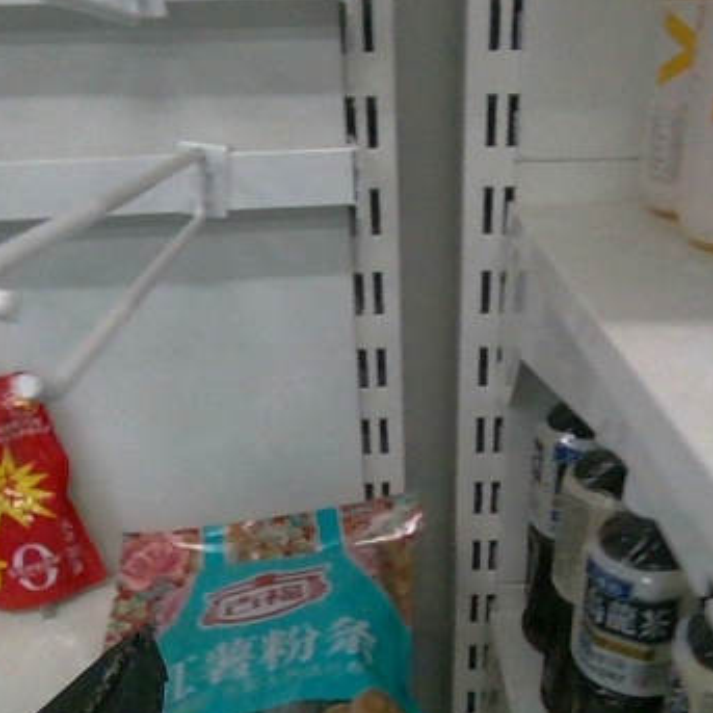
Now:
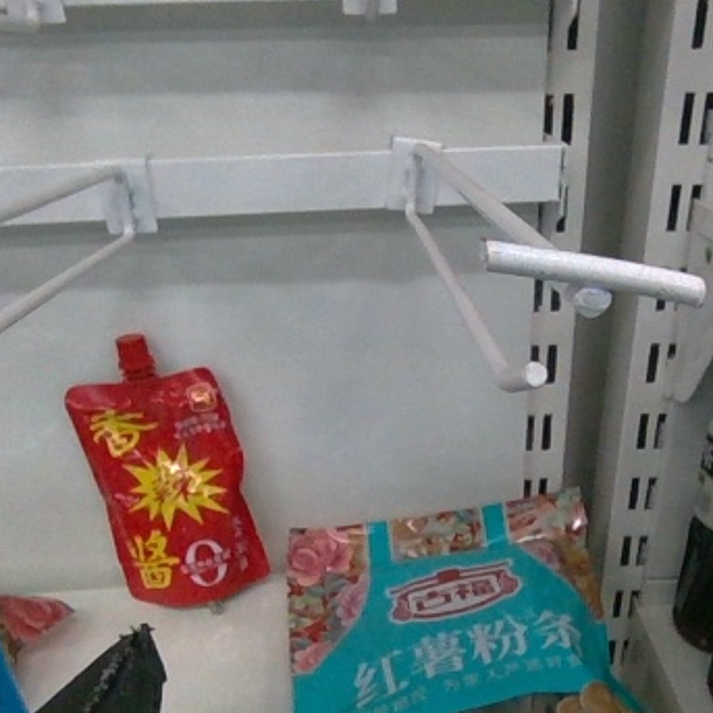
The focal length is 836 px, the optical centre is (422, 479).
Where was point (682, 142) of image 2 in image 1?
[490, 144]
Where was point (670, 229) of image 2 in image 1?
[487, 232]
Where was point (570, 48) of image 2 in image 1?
[367, 50]
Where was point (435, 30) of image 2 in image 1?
[219, 34]
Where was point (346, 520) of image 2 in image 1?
[183, 524]
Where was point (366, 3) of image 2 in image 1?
[139, 6]
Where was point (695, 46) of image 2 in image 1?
[492, 48]
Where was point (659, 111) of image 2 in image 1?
[464, 113]
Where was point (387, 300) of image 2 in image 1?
[202, 304]
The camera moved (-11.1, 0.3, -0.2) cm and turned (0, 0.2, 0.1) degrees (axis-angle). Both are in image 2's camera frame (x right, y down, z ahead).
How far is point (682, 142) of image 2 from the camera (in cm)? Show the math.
Same point in image 1: (490, 144)
Lens distortion: small
With the camera's turn undone = (490, 144) rotated by (0, -0.2, -0.1) degrees = (486, 144)
Parallax in x = 486 - 682 = -196 px
Pixels from centre = 486 - 422 = 64 px
Depth = (focal length · move right - pixels from centre · move ahead) / parallax = (836 · (-11.1) - 64 · (-0.2)) / (-196) = (-9279.6 - (-12.8)) / (-196) = -9266.8 / (-196) = 47.3 cm
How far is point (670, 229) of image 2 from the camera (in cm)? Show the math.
Same point in image 1: (487, 232)
Lens distortion: small
With the camera's turn undone = (487, 232) rotated by (0, -0.2, -0.1) degrees = (484, 232)
Parallax in x = 484 - 670 = -186 px
Pixels from centre = 484 - 422 = 62 px
Depth = (focal length · move right - pixels from centre · move ahead) / parallax = (836 · (-11.1) - 62 · (-0.2)) / (-186) = (-9279.6 - (-12.4)) / (-186) = -9267.2 / (-186) = 49.8 cm
